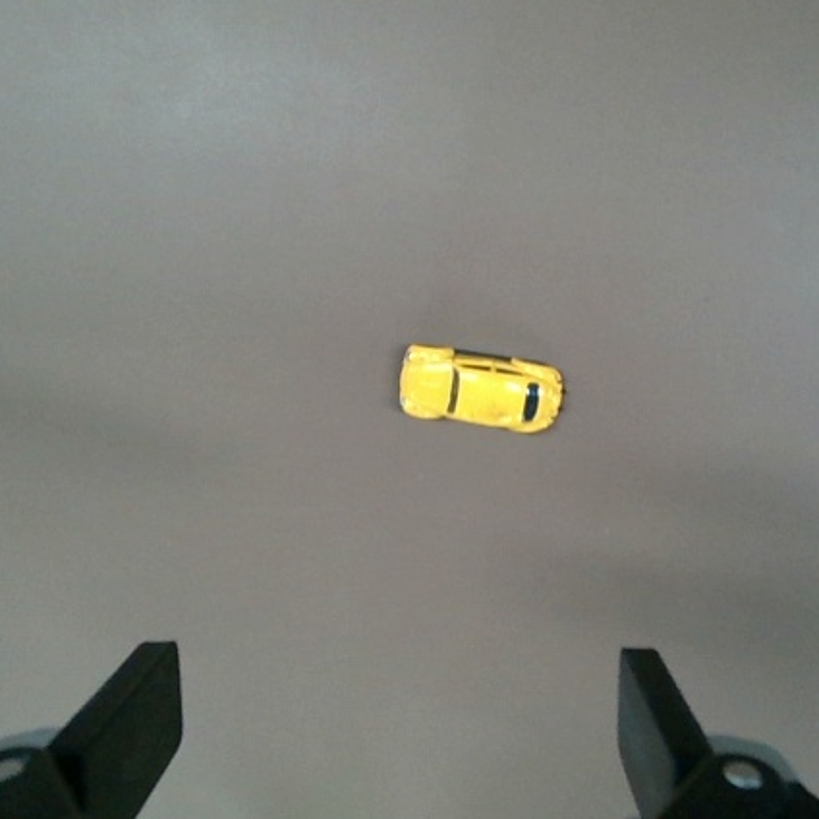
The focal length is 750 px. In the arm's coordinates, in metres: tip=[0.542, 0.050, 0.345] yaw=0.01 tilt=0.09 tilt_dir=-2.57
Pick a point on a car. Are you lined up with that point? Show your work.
Car: at (481, 389)
Going straight down, the gripper lands at: (469, 405)
Offset right in the image ~ 0.008 m
Offset up in the image ~ 0.011 m
Image right, in the arm's axes = (cos(yaw), sin(yaw)) = (cos(0.01), sin(0.01)) = (1.000, 0.010)
Image up, in the arm's axes = (-sin(yaw), cos(yaw)) = (-0.010, 1.000)
Move = offset right * image right + offset up * image up = 0.008 * (1.000, 0.010) + 0.011 * (-0.010, 1.000) = (0.008, 0.011) m
Goal = tip + move = (0.542, 0.050) + (0.008, 0.011) = (0.550, 0.061) m
Length of the move = sqrt(0.008**2 + 0.011**2) = 0.014 m
Lined up (within 0.02 m)? 0.014 < 0.02, so yes
